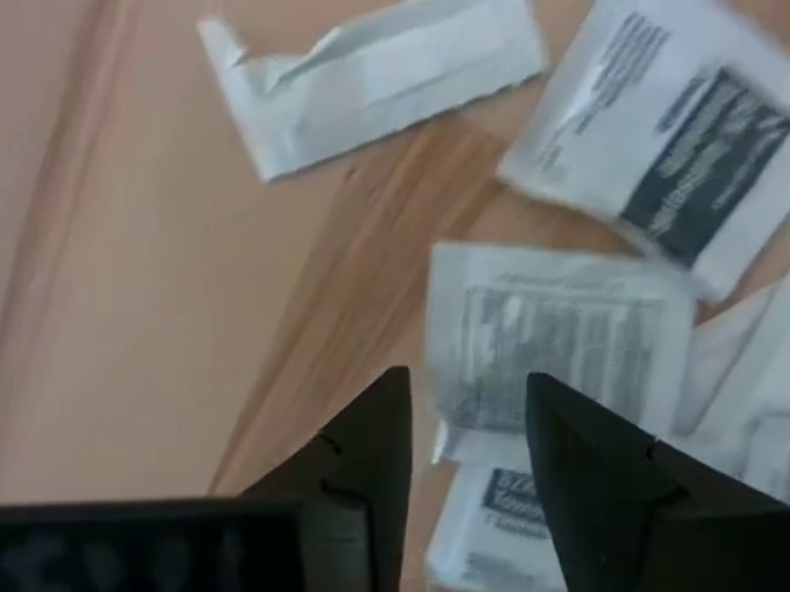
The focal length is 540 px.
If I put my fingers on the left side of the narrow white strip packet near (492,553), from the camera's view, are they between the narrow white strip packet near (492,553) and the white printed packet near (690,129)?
No.
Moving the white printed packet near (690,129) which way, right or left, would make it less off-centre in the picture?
Left.
